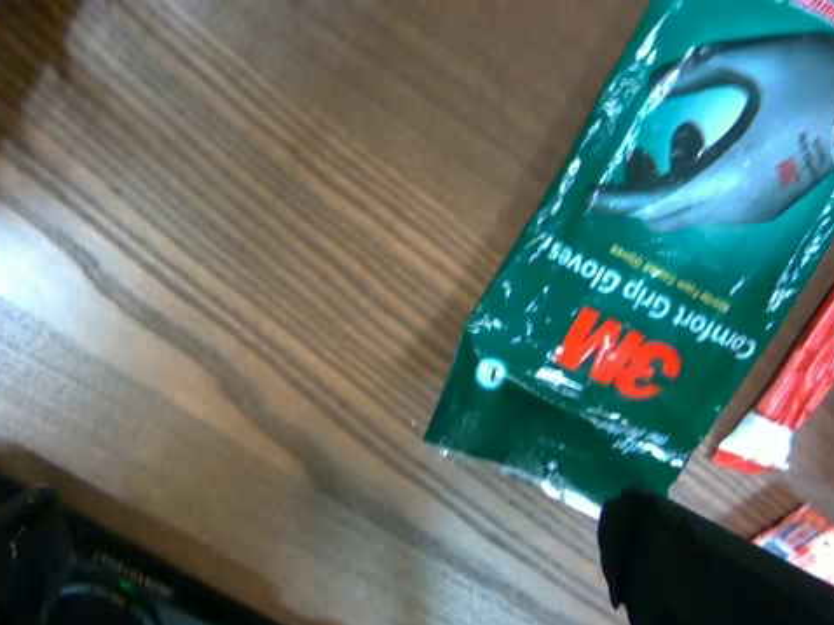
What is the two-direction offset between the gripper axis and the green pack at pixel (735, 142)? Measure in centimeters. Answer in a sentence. To center the green pack at pixel (735, 142) on the tool axis, the gripper moves 16.5 centimeters to the right and 3.4 centimeters up.
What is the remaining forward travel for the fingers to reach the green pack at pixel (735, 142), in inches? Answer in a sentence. The forward offset of the green pack at pixel (735, 142) from the gripper's fingertips along the gripper's pointing direction is 6.8 inches.
